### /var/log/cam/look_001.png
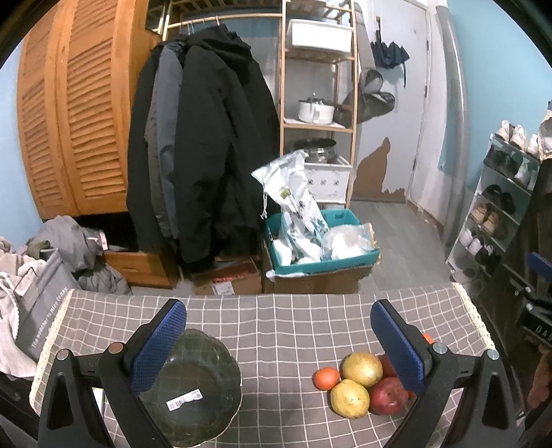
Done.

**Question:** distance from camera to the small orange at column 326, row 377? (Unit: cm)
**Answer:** 31.1cm

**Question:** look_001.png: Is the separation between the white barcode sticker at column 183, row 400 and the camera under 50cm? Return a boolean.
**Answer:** true

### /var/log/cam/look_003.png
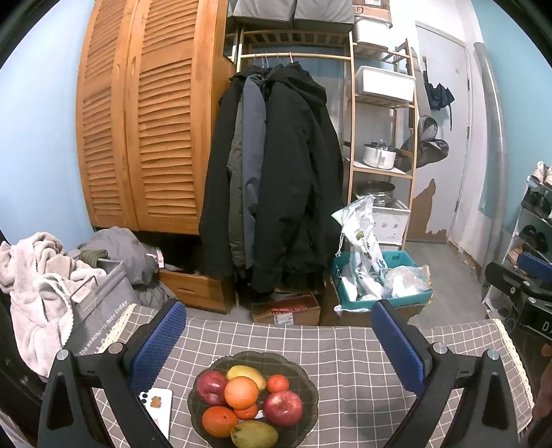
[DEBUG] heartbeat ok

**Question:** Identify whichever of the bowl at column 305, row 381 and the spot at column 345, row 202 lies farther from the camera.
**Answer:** the spot at column 345, row 202

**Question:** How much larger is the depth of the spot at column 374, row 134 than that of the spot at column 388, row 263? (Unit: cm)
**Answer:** 16.3cm

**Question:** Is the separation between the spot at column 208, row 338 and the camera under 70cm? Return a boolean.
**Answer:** true

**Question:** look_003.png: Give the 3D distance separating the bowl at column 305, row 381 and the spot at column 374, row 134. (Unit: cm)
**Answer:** 114.2cm

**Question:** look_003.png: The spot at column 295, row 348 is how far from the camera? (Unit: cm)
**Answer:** 45.8cm

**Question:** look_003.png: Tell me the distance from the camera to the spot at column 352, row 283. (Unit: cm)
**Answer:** 74.1cm

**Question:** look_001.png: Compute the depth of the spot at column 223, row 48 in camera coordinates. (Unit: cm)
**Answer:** 52.8cm

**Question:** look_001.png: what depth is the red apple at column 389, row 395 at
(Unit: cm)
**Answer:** 25.2cm

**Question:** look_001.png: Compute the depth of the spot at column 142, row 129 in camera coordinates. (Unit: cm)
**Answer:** 54.2cm

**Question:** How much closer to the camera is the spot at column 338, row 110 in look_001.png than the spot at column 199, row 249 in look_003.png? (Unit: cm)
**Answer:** 24.3cm

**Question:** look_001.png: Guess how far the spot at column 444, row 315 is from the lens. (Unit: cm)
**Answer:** 43.2cm

